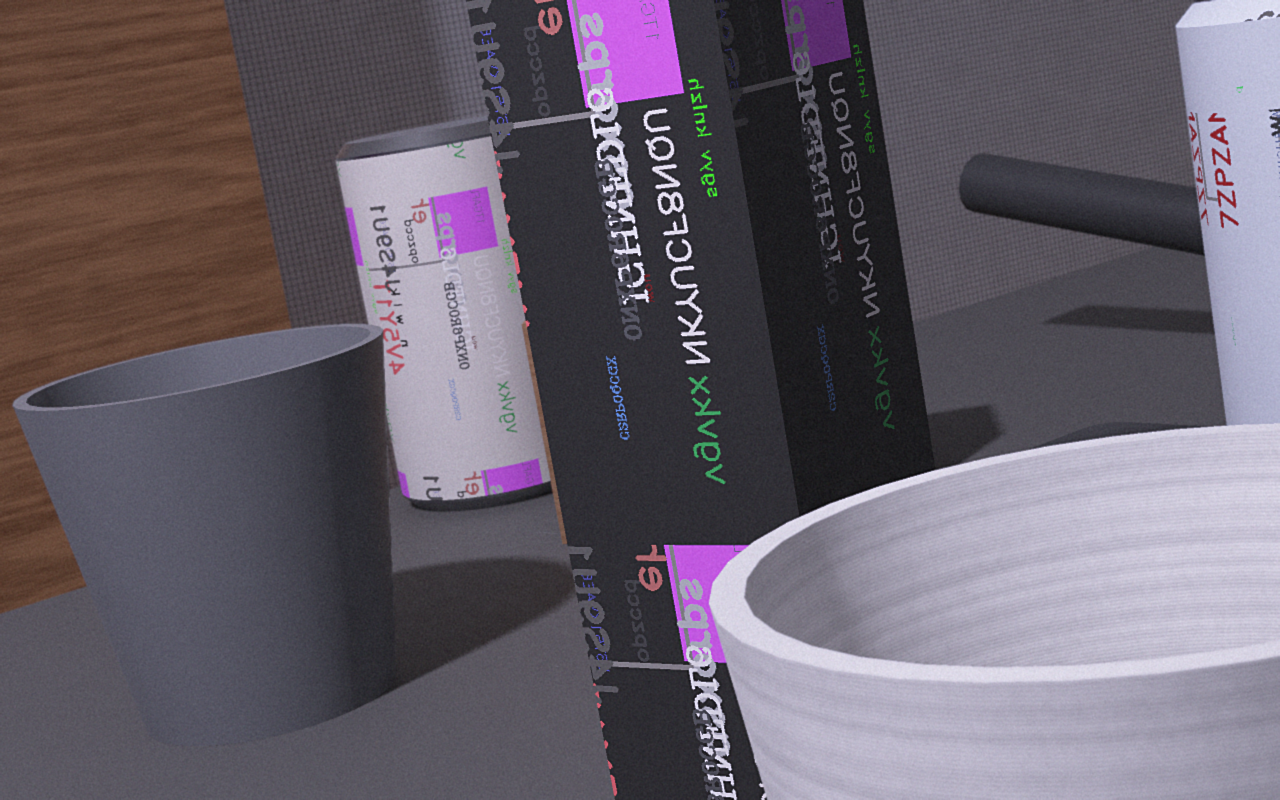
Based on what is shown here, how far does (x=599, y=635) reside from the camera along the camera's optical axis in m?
0.323

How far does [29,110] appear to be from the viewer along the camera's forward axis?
169.1 centimetres

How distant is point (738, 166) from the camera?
28.8 cm

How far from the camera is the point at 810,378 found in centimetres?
30.0

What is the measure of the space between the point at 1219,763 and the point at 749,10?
6.61 inches

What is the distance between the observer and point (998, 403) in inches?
27.67

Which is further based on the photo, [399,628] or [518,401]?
[518,401]

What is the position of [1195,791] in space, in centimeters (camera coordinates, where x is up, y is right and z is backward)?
(-2.7, 3.8, -14.5)

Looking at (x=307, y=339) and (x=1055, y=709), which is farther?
(x=307, y=339)

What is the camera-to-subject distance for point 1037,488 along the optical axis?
210 mm

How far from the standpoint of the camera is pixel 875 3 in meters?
3.474

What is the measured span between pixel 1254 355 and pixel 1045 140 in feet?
10.791

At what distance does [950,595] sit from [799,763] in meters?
0.048

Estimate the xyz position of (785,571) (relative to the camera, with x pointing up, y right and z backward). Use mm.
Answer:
(-16, 13, -194)

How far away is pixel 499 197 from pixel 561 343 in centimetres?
35.9

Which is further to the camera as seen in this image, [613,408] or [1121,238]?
[1121,238]

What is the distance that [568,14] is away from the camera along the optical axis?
29.8cm
